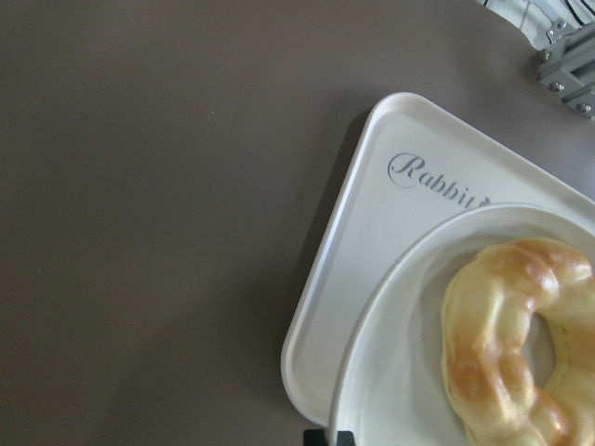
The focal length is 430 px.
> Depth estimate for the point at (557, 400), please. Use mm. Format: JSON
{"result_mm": 191}
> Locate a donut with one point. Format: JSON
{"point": [511, 334]}
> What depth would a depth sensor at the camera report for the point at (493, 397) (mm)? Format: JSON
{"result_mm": 171}
